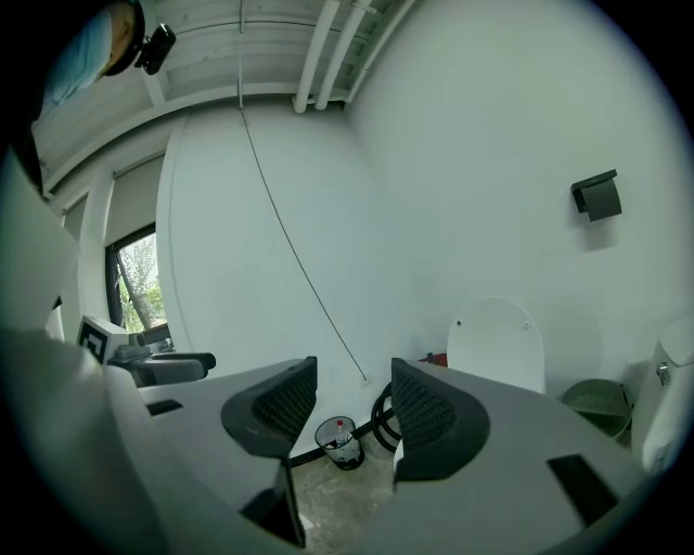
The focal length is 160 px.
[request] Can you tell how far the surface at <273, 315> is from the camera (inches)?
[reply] 32.0in.
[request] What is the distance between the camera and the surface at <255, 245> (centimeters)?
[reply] 82.1cm.
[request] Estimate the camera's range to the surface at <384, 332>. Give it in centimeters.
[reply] 106.2cm.
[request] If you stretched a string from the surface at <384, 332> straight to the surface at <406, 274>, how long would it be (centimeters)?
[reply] 45.8cm.
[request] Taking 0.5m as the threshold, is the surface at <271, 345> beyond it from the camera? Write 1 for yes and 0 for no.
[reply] 1
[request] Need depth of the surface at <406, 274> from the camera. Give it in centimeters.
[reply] 120.1cm.
